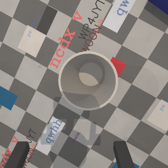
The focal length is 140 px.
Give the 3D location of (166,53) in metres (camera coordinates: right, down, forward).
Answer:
(0.156, -0.057, 0.280)

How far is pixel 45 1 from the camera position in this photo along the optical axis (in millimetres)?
284

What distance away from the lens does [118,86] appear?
0.30m

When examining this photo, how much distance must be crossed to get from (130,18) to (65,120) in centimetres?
24.4

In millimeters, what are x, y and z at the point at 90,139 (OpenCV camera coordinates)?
(15, 121, 320)

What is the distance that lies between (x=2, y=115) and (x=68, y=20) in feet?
0.85

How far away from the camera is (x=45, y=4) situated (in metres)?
0.28

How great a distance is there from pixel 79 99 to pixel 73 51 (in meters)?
0.12

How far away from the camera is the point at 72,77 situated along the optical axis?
0.24m

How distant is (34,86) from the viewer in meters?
0.31

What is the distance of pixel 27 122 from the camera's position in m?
0.33

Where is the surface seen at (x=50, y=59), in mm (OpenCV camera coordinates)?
(-70, -52, 300)

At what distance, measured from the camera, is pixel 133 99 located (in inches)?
11.76

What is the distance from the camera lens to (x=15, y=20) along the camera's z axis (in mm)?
294

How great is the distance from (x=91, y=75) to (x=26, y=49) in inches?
5.80

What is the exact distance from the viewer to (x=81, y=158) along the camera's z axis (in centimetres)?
32.9
